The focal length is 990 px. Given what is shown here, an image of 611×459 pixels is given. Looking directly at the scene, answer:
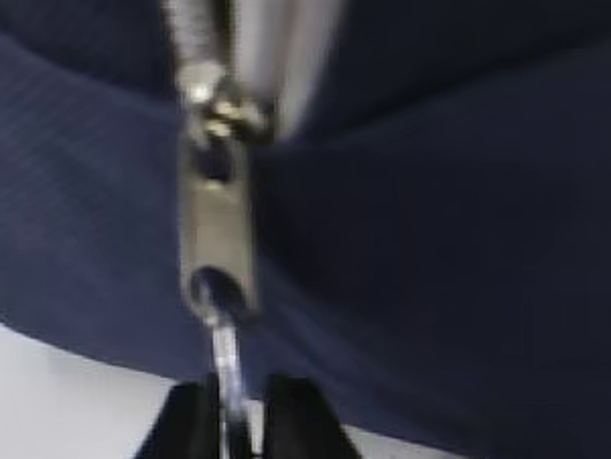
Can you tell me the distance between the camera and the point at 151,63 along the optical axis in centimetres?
10.2

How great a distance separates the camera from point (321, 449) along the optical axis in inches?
3.85

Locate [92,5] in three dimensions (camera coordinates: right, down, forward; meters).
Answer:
(-0.021, -0.022, 0.098)

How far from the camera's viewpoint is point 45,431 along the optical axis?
180 millimetres

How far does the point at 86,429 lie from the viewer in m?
0.180

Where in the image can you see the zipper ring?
[236,399]

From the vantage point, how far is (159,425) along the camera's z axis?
0.341 feet

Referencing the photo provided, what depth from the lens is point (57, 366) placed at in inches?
7.47

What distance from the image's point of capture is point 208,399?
0.359 ft

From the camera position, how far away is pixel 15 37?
107mm
